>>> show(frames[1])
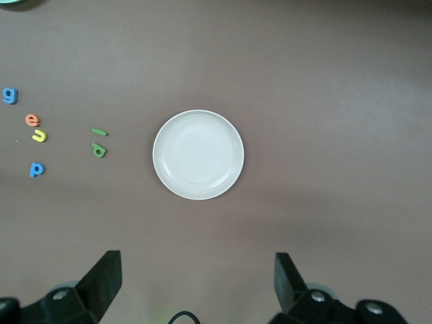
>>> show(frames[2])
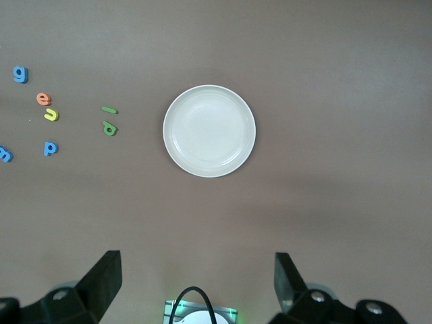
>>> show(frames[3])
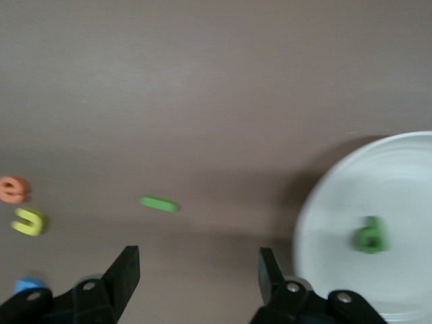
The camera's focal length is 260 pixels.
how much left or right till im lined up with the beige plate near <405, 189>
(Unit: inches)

right 7.0

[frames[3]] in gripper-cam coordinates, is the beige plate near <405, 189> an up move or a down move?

up

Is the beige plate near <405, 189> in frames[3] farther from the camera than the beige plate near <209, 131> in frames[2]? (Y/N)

N

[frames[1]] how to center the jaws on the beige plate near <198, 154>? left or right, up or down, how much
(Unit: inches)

left 1.1 / up 1.1

